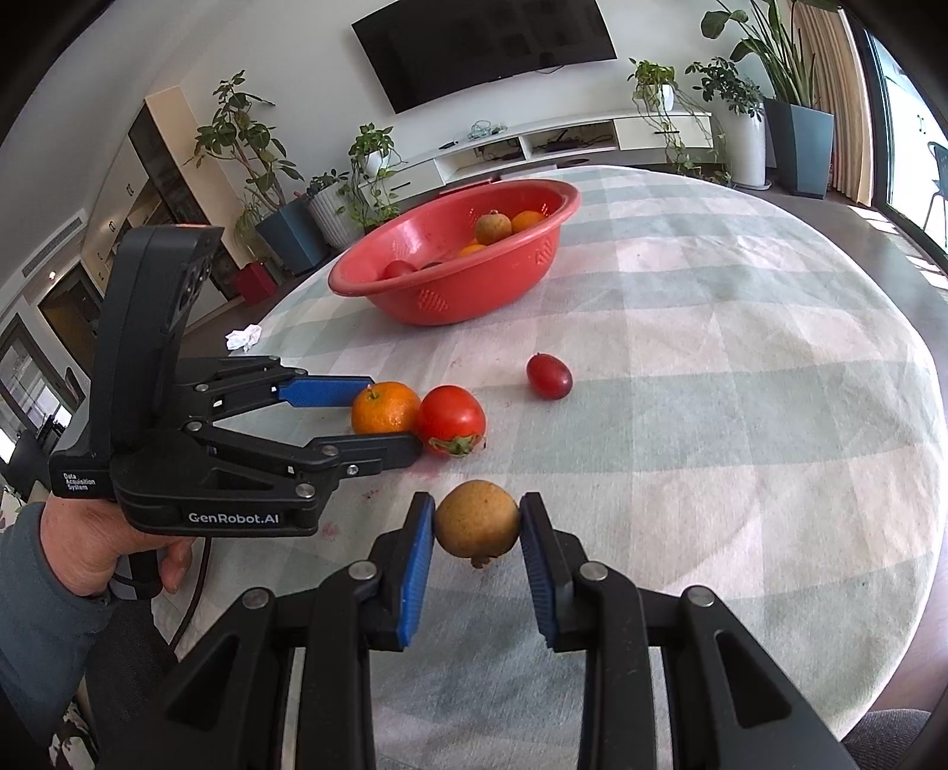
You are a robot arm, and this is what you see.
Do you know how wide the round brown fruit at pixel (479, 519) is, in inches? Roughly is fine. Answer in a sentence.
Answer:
From the image, the width of the round brown fruit at pixel (479, 519) is estimated at 1 inch.
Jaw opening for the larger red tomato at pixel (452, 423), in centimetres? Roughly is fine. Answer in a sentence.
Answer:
The larger red tomato at pixel (452, 423) measures 3 centimetres across.
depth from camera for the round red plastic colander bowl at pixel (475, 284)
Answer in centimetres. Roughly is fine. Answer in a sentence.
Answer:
Relative to the camera, the round red plastic colander bowl at pixel (475, 284) sits at a depth of 20 centimetres.
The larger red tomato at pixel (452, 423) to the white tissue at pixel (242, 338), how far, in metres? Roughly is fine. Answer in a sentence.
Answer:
distance from the larger red tomato at pixel (452, 423) to the white tissue at pixel (242, 338) is roughly 0.36 metres
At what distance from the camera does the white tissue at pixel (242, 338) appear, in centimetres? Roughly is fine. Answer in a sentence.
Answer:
Along the camera's viewing axis, the white tissue at pixel (242, 338) is 37 centimetres out.
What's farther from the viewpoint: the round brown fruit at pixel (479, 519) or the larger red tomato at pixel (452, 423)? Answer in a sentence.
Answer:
In terms of distance to the camera, between the round brown fruit at pixel (479, 519) and the larger red tomato at pixel (452, 423) the larger belongs to the larger red tomato.
